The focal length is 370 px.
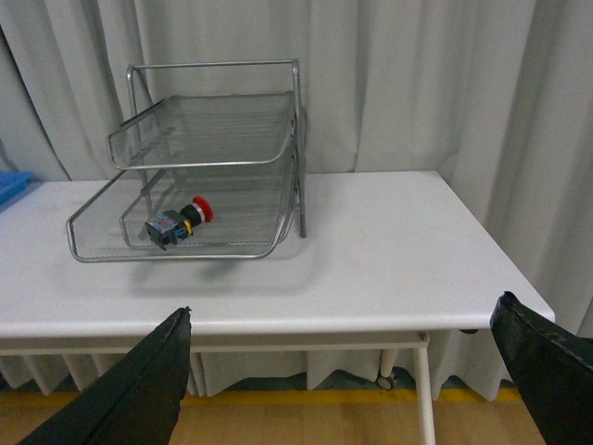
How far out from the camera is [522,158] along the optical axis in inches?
29.67

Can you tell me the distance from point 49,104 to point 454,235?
819 mm

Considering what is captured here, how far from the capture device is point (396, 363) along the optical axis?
43.27 inches

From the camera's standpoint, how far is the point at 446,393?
3.698ft

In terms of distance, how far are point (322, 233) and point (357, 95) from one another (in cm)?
30.2

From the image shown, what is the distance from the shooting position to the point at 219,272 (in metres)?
0.544

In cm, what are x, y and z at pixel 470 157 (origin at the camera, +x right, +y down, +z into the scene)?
(35.5, -14.3, 75.2)

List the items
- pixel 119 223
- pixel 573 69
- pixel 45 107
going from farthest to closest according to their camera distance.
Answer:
pixel 45 107 > pixel 573 69 > pixel 119 223

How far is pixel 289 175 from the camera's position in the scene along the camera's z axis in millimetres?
555

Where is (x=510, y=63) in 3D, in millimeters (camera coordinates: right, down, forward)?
(373, -284, 636)

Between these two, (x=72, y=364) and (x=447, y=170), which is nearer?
(x=447, y=170)

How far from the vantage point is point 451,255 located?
1.842 feet

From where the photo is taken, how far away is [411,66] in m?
0.695

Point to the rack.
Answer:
(212,126)

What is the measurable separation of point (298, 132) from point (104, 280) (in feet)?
1.208

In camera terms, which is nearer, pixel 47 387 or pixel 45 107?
pixel 45 107

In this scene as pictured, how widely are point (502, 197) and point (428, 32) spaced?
388 mm

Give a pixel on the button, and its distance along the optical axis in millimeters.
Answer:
[178,222], 445 millimeters

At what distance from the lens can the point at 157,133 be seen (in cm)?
66.6
